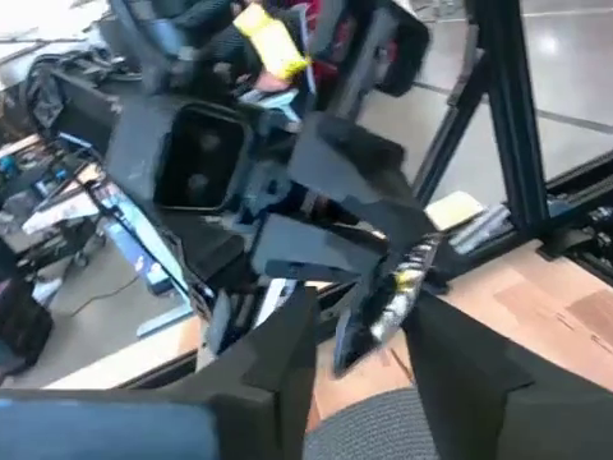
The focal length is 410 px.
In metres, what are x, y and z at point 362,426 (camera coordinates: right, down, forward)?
(0.052, 0.183, 0.381)

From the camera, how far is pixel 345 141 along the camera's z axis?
0.180 meters

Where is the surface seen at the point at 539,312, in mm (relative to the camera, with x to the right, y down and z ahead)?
(236, 83, 403)

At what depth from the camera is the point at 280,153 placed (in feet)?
0.647

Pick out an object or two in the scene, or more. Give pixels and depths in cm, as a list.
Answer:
- spoon [392,293]: 11.3 cm

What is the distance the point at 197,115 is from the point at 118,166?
0.042m

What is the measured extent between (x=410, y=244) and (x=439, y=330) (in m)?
0.068

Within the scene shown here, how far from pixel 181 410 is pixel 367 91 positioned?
181 mm

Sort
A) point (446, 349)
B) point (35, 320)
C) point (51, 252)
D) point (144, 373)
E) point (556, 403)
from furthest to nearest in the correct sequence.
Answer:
point (51, 252), point (35, 320), point (144, 373), point (446, 349), point (556, 403)

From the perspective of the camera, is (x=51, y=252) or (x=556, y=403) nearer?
(x=556, y=403)

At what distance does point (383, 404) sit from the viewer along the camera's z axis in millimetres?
390

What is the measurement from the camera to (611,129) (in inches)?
81.40

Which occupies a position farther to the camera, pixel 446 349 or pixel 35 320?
pixel 35 320

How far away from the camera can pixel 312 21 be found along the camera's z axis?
7.09 inches

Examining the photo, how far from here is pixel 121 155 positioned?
18.1 cm

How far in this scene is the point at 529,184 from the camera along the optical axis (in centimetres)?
45.5

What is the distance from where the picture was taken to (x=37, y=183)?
277.0 centimetres

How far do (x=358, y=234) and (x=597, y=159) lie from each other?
0.536m
